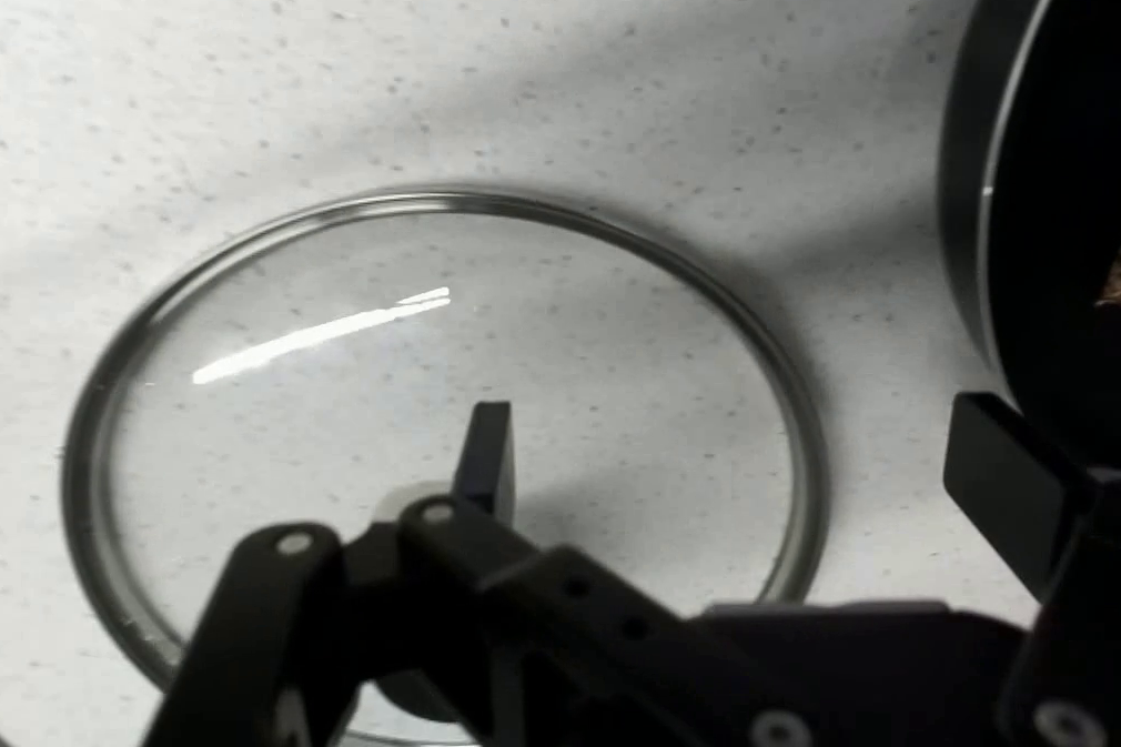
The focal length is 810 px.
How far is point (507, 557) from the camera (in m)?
0.103
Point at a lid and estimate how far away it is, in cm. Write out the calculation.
Position in the image: (396, 306)
Endpoints: (65, 470), (791, 369)
Size in pixels = √((791 - 65)² + (470 - 369)²) = 733 px
Physical size ≈ 25.2 cm
Distance from the camera = focal length × physical size / size in pixels = 810 × 25.2 / 733 = 27.8 cm
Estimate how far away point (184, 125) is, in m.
0.239
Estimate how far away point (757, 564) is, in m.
0.339
